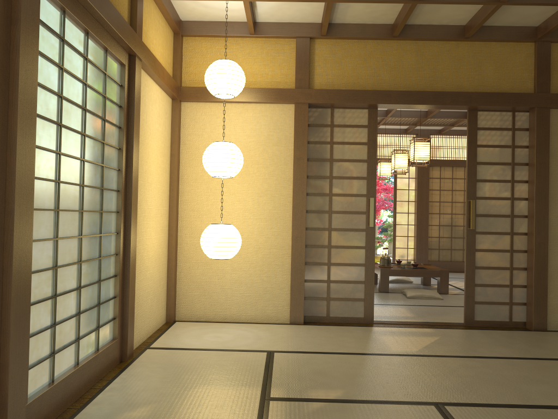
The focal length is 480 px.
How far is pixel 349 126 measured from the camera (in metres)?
5.05

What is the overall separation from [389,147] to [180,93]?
6337 mm

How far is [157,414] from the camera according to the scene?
256 cm

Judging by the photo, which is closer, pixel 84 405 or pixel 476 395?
pixel 84 405

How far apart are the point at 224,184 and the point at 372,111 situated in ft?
5.61

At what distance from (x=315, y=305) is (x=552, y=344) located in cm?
218

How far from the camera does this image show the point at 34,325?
91.6 inches

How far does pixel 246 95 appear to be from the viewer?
4.87m

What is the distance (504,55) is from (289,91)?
222 cm

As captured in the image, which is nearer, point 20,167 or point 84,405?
point 20,167

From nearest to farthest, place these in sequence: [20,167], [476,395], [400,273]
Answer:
[20,167]
[476,395]
[400,273]

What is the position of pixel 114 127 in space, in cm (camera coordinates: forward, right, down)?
(333, -114, -56)

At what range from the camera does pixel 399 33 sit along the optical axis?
4860mm

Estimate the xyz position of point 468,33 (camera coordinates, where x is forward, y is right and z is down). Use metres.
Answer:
(4.74, 1.86, -1.73)

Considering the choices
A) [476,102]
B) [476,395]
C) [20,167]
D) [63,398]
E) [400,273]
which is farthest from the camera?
[400,273]

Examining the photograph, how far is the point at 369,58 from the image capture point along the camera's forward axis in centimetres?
493

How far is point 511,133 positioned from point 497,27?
1077 mm

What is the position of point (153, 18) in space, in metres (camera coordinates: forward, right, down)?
(4.16, -1.08, -1.64)

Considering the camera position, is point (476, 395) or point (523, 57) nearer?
point (476, 395)

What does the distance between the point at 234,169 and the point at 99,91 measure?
1.41 meters

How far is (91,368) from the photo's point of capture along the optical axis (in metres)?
2.95

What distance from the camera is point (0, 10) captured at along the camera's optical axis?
195cm

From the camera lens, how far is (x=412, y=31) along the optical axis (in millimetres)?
4857
